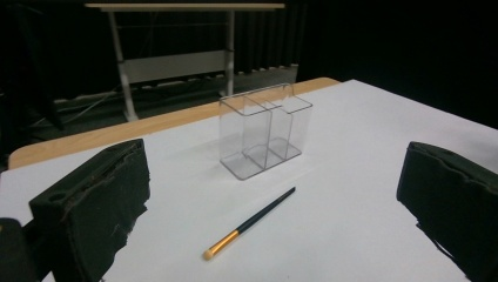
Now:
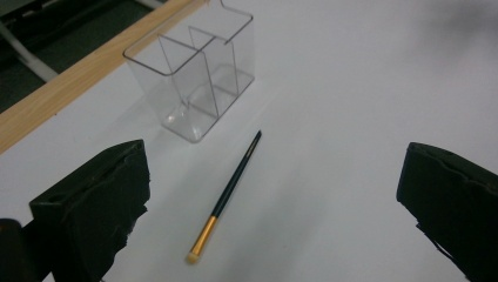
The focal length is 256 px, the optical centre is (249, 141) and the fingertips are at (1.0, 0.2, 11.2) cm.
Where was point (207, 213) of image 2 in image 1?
[233, 228]
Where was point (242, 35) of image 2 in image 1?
[300, 115]
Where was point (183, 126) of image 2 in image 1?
[236, 166]
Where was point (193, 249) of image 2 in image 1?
[211, 248]
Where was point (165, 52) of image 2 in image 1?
[244, 106]
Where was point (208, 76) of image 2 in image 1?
[267, 140]
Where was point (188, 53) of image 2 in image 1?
[260, 109]
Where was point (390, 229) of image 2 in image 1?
out of view
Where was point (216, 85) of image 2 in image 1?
[271, 149]
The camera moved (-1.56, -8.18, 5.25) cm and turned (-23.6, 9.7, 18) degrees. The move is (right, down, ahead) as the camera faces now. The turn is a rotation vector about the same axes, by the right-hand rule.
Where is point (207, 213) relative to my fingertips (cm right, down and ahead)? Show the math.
Same point in image 1: (233, 228)
Lens distortion: small
Corrected for the turn = (233, 228) rotated by (23.6, -9.7, -18) degrees = (202, 129)
Shift in y = 129 − 213 = -84 px
Pixels from centre = 129 − 141 = -12 px
Depth = (focal length × move down − pixels from centre × move ahead) ÷ shift = (256 × (-8.18) − (-12) × 5.25) ÷ (-84) = (-2094.08 − (-63)) ÷ (-84) = -2031.08 ÷ (-84) = 24.2 cm
Right of the camera = (x − centre x) × depth ÷ focal length = (207 − 249) × 24.2 ÷ 256 = -4.0 cm
Down from the camera = (y − centre y) × depth ÷ focal length = (213 − 141) × 24.2 ÷ 256 = 6.8 cm
From the fingertips = (right, down, depth) − fingertips = (-4.0, 6.8, 24.2) − (1.0, 0.2, 11.2) = (-5.0, 6.6, 13.0) cm
Would the fingertips close on that exact spot? no
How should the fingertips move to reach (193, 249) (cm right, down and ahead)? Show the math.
Same point in image 1: (211, 248)
Lens distortion: small
Corrected for the turn = (211, 248) rotated by (23.6, -9.7, -18) degrees = (188, 152)
Shift in y = 152 − 249 = -97 px
Pixels from centre = 152 − 141 = 11 px
Depth = (focal length × move down − pixels from centre × move ahead) ÷ shift = (256 × (-8.18) − 11 × 5.25) ÷ (-97) = (-2094.08 − 57.75) ÷ (-97) = -2151.83 ÷ (-97) = 22.2 cm
Right of the camera = (x − centre x) × depth ÷ focal length = (193 − 249) × 22.2 ÷ 256 = -4.9 cm
Down from the camera = (y − centre y) × depth ÷ focal length = (249 − 141) × 22.2 ÷ 256 = 9.4 cm
From the fingertips = (right, down, depth) − fingertips = (-4.9, 9.4, 22.2) − (1.0, 0.2, 11.2) = (-5.9, 9.2, 11.0) cm
Would the fingertips close on that exact spot? no
